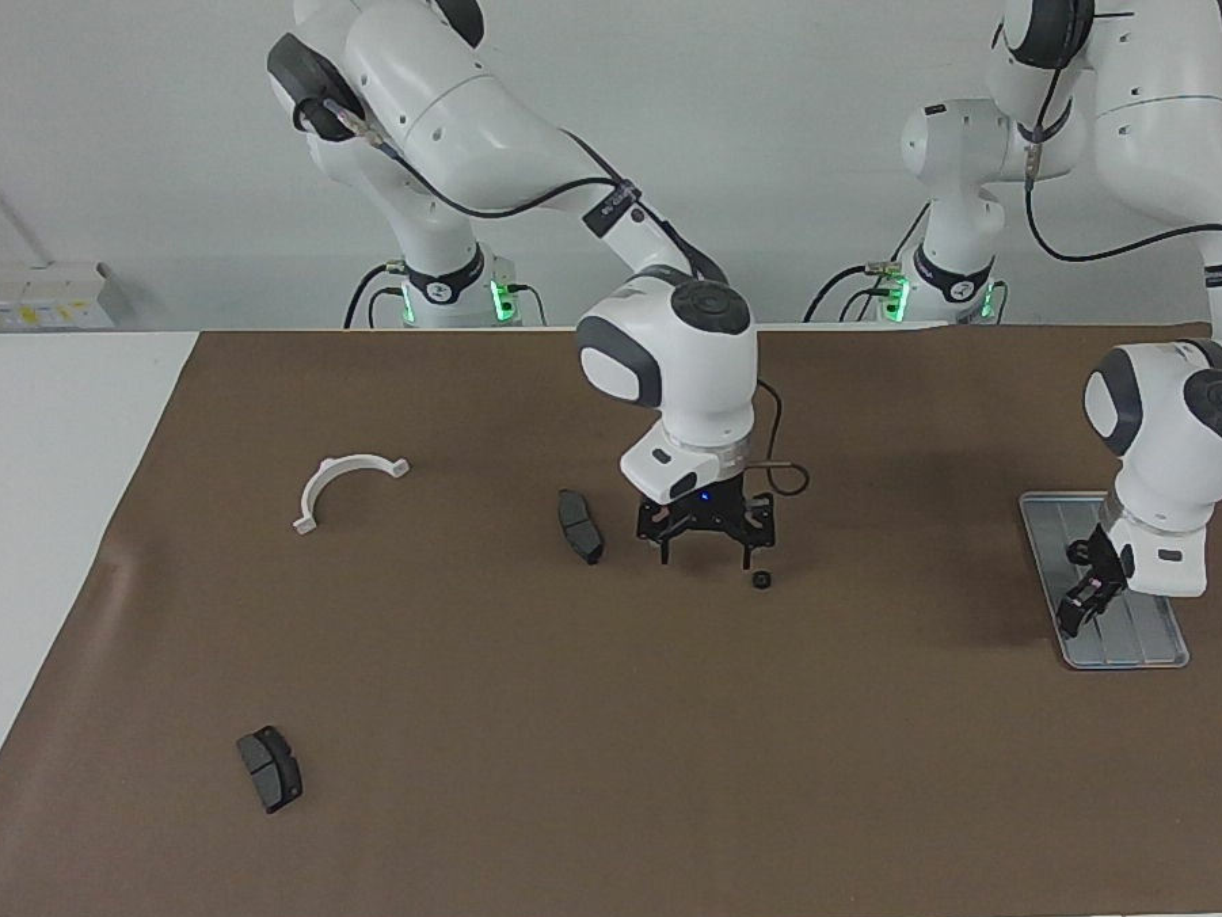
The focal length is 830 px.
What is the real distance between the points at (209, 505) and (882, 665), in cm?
84.4
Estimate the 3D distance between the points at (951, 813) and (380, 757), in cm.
58.7
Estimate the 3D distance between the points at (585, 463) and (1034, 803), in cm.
65.6
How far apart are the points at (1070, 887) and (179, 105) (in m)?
1.906
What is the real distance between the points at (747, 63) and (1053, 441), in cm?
94.1
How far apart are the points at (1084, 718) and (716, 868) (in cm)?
42.7
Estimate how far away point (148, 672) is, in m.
0.912
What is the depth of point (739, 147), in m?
1.705
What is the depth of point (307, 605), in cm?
96.4
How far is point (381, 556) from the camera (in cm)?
100.3
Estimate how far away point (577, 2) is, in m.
1.465
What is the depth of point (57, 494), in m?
1.043
